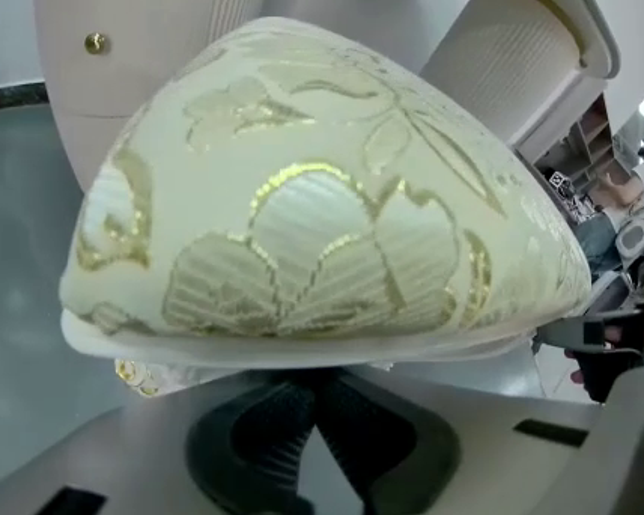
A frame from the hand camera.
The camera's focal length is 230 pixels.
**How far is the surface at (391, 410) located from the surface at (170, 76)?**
roughly 15.8 inches

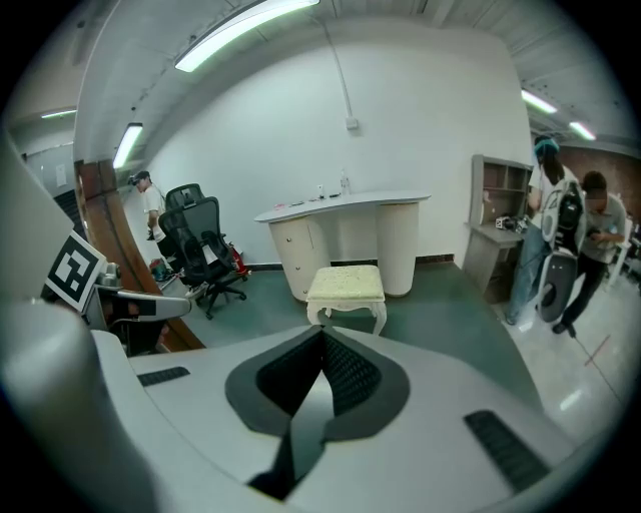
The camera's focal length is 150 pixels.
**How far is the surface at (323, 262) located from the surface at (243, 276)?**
roughly 45.3 inches

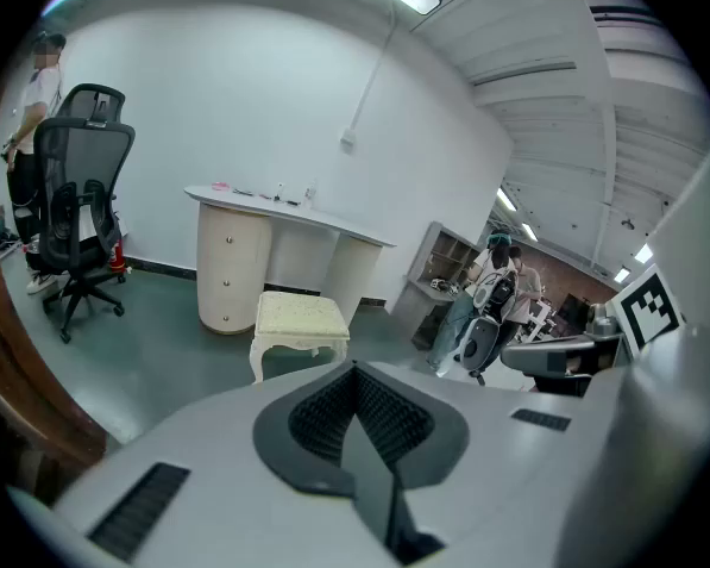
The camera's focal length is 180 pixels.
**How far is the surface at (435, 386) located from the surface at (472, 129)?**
roughly 89.4 inches

